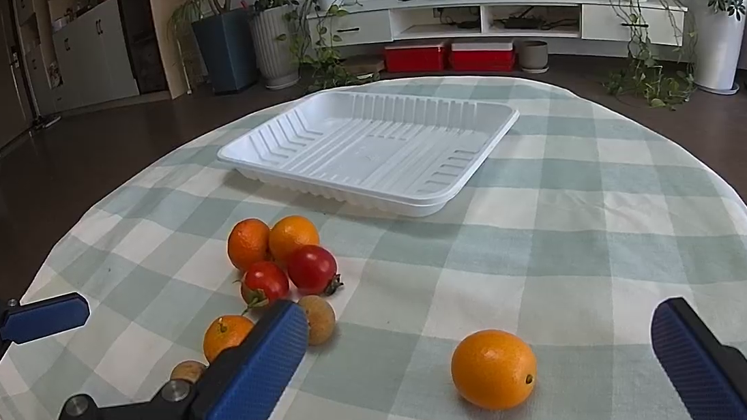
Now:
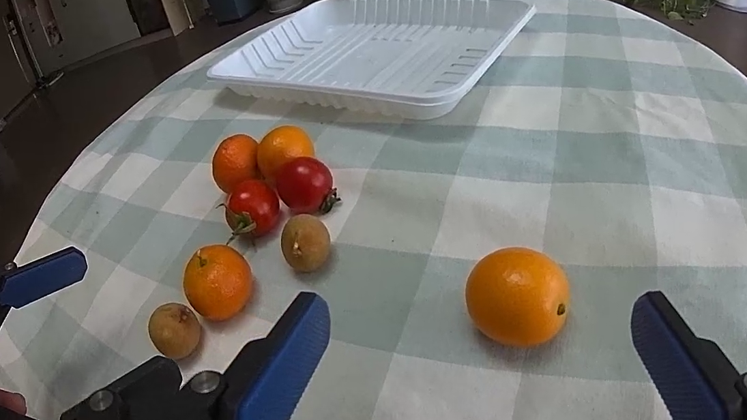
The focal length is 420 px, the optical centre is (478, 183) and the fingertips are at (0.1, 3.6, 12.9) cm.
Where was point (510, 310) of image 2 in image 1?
[486, 379]
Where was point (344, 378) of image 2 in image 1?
out of view
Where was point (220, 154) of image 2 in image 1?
[235, 235]
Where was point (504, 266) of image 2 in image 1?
[482, 345]
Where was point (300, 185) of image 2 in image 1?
[308, 270]
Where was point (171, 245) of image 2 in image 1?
[185, 310]
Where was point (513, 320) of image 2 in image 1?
[488, 388]
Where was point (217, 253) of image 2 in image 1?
[235, 322]
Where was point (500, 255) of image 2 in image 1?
[479, 336]
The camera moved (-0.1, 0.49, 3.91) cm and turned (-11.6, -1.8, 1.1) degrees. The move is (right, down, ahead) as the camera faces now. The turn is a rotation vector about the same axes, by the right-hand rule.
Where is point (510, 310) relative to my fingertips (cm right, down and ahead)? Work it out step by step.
Same point in image 1: (486, 379)
Lens distortion: too large to triangulate
Estimated depth ≈ 14.4 cm
Right of the camera = (x − centre x) × depth ÷ focal length = (510 − 478) × 14.4 ÷ 420 = 1.1 cm
Down from the camera = (y − centre y) × depth ÷ focal length = (310 − 183) × 14.4 ÷ 420 = 4.4 cm
Offset = (right, down, depth) − fingertips = (1.1, 4.4, 14.4) − (0.1, 3.6, 12.9) = (1.0, 0.8, 1.5) cm
Is that point where the fingertips would close? maybe
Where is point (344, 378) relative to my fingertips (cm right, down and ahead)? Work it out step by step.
Same point in image 1: out of view, so can't triangulate
Estimated depth ≈ 15.3 cm
Right of the camera ≈ -5.5 cm
Down from the camera ≈ 8.0 cm
Offset = (right, down, depth) − fingertips = (-5.5, 8.0, 15.3) − (0.1, 3.6, 12.9) = (-5.6, 4.4, 2.4) cm
Is that point where the fingertips would close? no
